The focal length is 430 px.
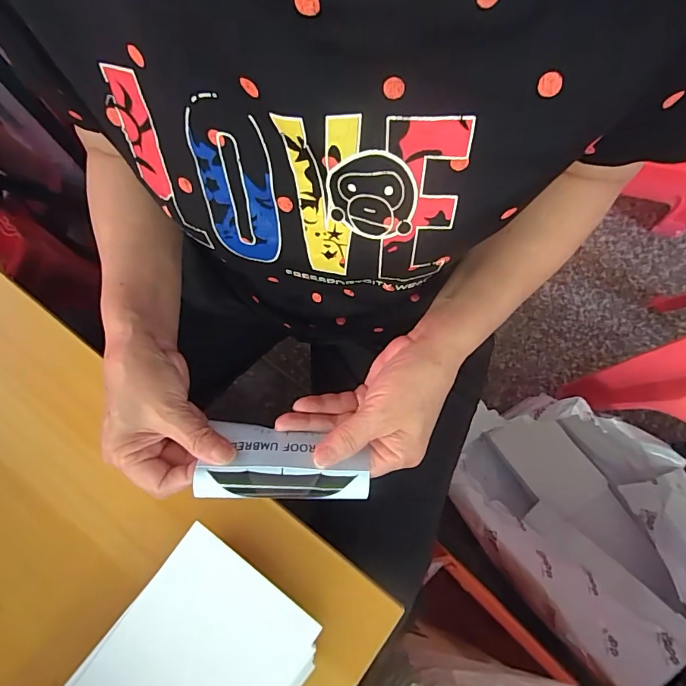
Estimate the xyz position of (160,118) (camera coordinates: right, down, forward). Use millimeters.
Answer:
(-99, -121, 234)

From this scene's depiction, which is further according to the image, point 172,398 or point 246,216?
point 172,398

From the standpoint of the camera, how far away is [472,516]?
687mm

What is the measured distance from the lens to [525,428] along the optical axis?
85.6cm

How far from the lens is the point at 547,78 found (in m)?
0.177

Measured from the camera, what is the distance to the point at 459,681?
375 millimetres

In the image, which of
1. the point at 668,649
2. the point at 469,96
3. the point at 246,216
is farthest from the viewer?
the point at 668,649

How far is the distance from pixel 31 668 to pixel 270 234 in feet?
1.192

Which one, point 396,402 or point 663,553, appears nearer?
point 396,402

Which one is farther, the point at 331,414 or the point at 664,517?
the point at 664,517

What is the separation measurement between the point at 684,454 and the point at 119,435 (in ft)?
2.629

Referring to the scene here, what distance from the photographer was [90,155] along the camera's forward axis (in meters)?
0.382

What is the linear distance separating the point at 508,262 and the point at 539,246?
0.091 feet

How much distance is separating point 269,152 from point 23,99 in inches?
26.28

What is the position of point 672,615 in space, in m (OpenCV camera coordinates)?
(0.474, 0.392, 0.622)

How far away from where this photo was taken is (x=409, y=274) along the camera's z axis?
280 millimetres

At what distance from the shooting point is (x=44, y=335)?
409mm

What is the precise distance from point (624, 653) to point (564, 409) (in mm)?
351

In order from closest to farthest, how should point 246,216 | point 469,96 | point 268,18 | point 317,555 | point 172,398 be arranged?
point 268,18, point 469,96, point 246,216, point 172,398, point 317,555

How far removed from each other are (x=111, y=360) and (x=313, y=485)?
165 millimetres

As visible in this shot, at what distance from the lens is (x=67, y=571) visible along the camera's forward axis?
34.5cm

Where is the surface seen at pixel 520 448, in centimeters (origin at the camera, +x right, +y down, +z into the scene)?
(34.5, 20.4, 84.2)

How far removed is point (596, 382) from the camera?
0.800 m
